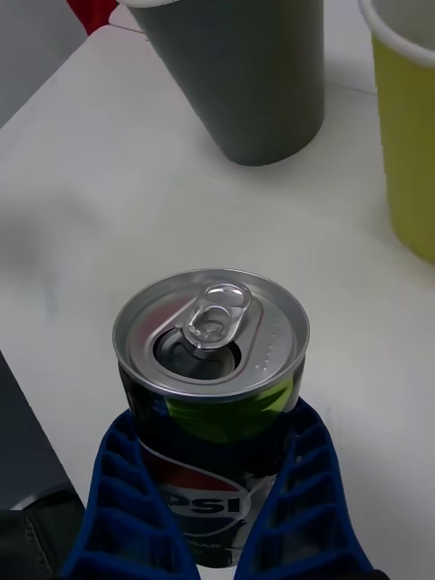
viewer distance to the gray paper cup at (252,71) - 35.1 centimeters.
